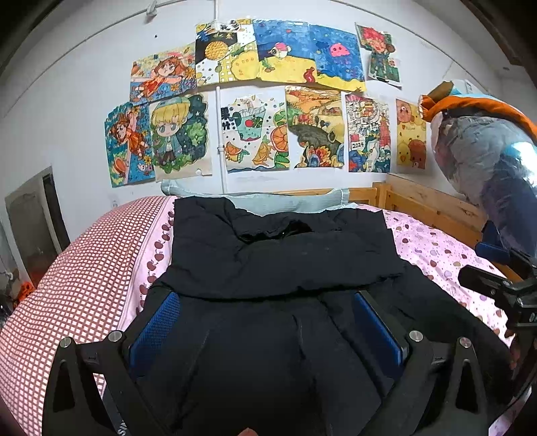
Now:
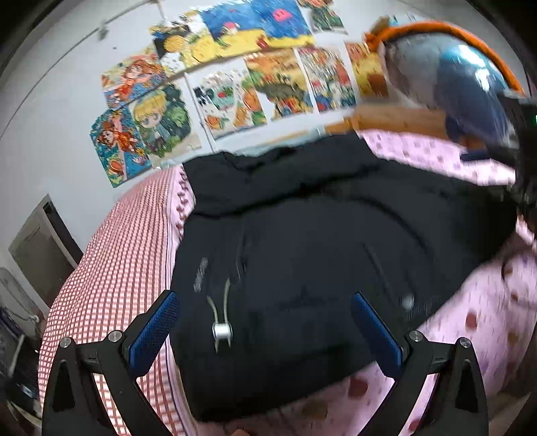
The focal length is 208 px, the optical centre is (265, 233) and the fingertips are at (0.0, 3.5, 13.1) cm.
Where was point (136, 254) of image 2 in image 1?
[87, 312]
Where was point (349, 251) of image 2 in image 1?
out of view
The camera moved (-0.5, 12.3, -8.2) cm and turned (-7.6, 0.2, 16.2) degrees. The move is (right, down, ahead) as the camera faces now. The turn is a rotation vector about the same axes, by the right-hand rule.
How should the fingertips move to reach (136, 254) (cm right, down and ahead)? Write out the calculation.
In image 1: (87, 312)
Lens distortion: too large to triangulate
Estimated depth ≈ 29.0 cm
Right of the camera ≈ -21.0 cm
Down from the camera ≈ 3.5 cm
Offset = (right, down, depth) − fingertips = (-21.0, 3.5, 29.0) − (0.0, 3.5, 13.1) = (-21.0, 0.0, 15.9) cm
Would the fingertips close on that exact spot? no
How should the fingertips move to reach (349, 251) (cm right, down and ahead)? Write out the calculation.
In image 1: out of view, so can't triangulate
Estimated depth ≈ 17.3 cm
Right of the camera ≈ 7.4 cm
Down from the camera ≈ 1.6 cm
Offset = (right, down, depth) − fingertips = (7.4, 1.6, 17.3) − (0.0, 3.5, 13.1) = (7.4, -1.9, 4.2) cm
Would the fingertips close on that exact spot? no
